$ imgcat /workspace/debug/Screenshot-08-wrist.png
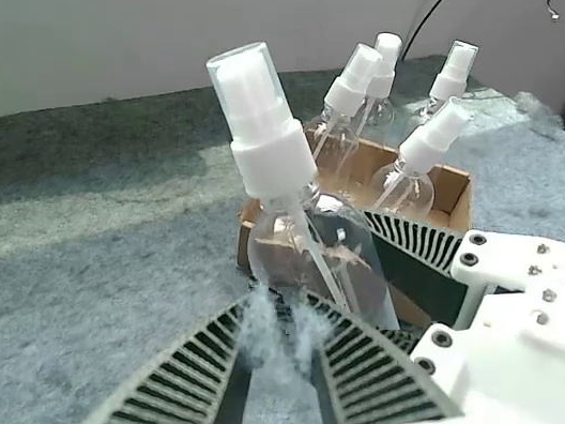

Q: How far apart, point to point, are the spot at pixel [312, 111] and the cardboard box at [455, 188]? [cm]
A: 19.5 centimetres
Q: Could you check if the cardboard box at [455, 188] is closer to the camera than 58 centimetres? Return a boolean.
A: true
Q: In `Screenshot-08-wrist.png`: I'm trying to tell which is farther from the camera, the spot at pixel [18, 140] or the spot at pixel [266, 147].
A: the spot at pixel [18, 140]
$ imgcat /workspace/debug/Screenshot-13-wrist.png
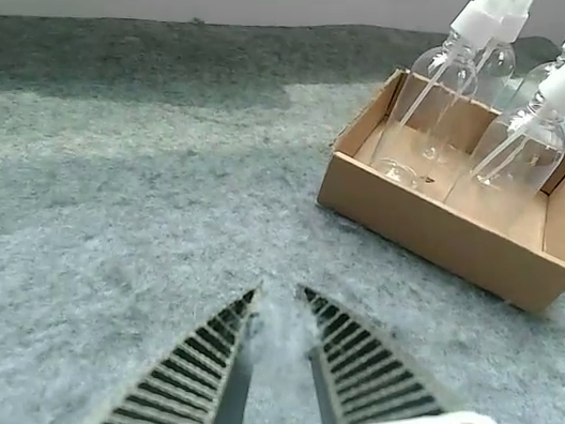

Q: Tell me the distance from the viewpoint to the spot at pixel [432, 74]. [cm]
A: 29.5 centimetres
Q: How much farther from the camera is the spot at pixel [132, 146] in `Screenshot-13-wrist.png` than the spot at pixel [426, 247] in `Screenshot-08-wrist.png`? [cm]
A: 14.7 centimetres
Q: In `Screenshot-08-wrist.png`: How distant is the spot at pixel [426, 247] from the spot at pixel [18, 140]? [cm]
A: 38.6 centimetres
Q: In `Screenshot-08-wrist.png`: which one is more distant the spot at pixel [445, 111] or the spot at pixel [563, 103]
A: the spot at pixel [563, 103]
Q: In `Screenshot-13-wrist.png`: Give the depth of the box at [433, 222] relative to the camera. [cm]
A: 28.0 centimetres
